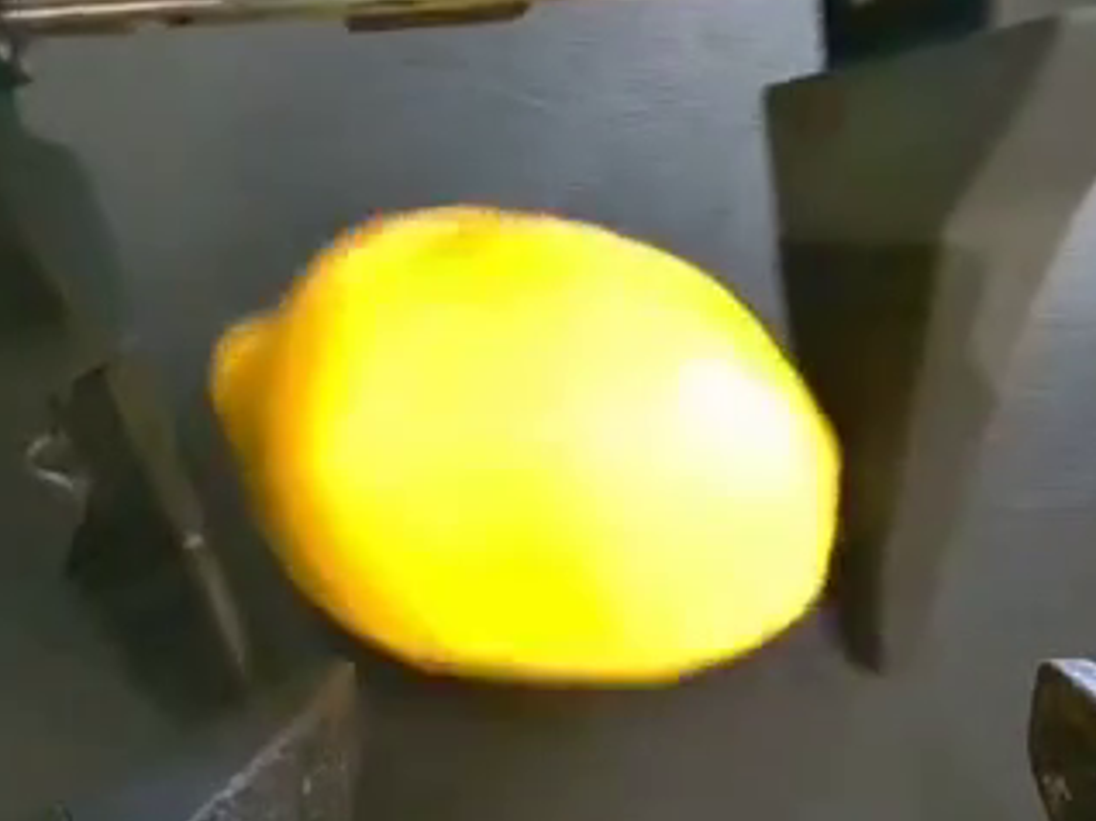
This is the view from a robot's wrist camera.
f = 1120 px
width of the lemon in scene (centimeters) = 6.6
distance between the lemon at (522, 436) and the fruit at (256, 436) (centimeters) = 2.8
